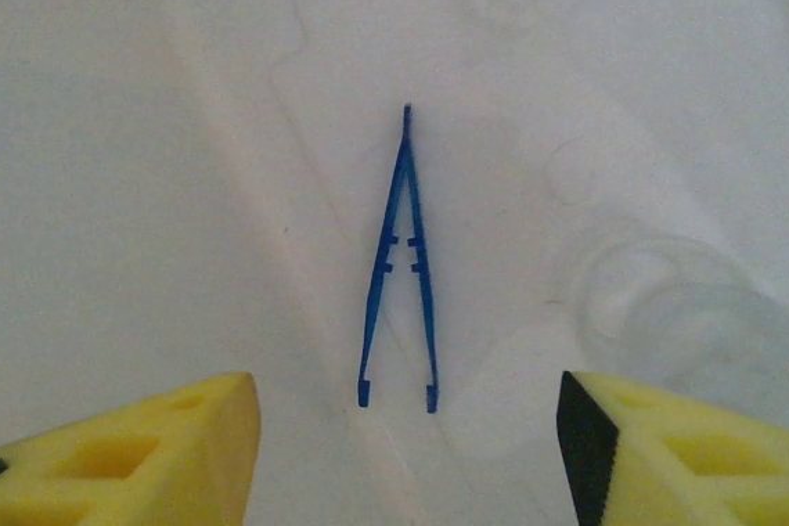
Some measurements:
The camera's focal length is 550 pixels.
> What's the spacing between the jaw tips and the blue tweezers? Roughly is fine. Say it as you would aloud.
One hundred nine millimetres
